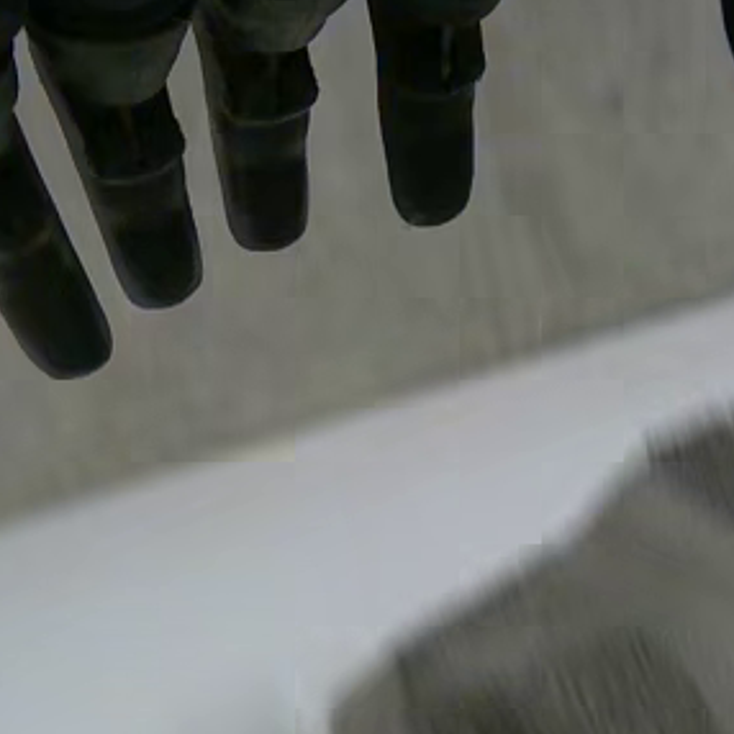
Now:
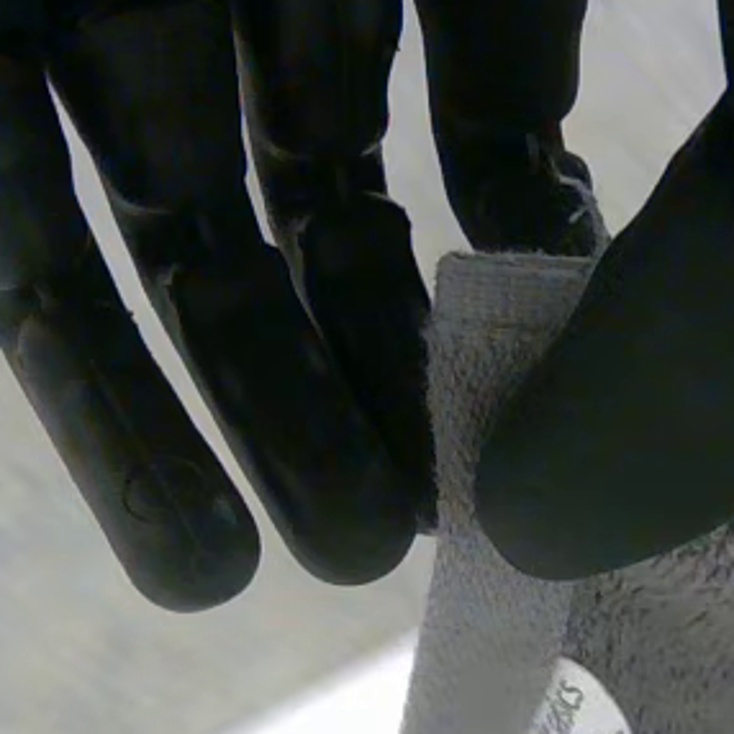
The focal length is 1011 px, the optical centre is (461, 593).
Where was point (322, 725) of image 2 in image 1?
[380, 438]
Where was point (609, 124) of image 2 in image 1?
out of view
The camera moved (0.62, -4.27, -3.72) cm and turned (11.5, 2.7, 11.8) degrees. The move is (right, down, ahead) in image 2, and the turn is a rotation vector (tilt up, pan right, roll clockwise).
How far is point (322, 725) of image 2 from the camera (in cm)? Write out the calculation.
Same point in image 1: (380, 438)
Lens distortion: small
With the camera's turn undone = (380, 438) rotated by (-11.5, -2.7, -11.8) degrees = (324, 665)
Disparity in y = 665 − 725 = -60 px
Pixels from centre = 665 − 593 = 72 px
Depth = (focal length × move down − pixels from centre × move ahead) ÷ disparity = (1011 × (-4.27) − 72 × (-3.72)) ÷ (-60) = (-4316.97 − (-267.84)) ÷ (-60) = -4049.13 ÷ (-60) = 67.5 cm
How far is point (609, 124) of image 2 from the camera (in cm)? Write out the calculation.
Same point in image 1: out of view, so can't triangulate
Depth ≈ 76.7 cm
